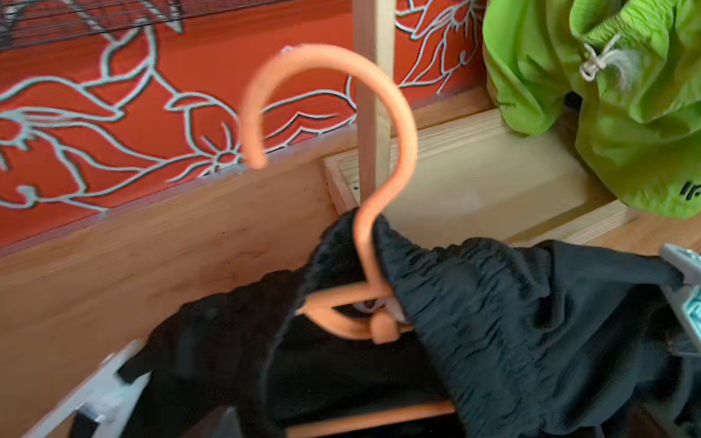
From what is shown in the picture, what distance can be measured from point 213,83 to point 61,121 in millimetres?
158

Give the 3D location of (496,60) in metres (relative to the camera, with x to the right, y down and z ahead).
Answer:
(0.224, -0.228, 0.564)

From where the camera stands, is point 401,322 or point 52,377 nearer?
point 401,322

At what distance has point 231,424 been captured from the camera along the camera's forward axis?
0.10 metres

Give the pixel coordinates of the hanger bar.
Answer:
[367, 420]

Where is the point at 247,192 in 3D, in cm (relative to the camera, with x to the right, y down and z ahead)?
(-13.5, -3.7, 58.8)

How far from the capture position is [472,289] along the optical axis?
14.7 centimetres

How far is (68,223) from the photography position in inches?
23.10

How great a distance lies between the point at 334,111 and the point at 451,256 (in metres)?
0.54

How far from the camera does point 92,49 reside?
0.47 meters

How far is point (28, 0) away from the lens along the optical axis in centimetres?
40.1

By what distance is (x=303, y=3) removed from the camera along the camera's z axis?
519mm

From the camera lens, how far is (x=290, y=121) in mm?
633

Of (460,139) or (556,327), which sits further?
(460,139)

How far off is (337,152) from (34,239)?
1.247 feet

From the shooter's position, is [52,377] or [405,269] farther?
[52,377]

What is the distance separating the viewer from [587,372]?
17.1cm

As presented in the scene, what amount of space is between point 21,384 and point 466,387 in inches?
18.61
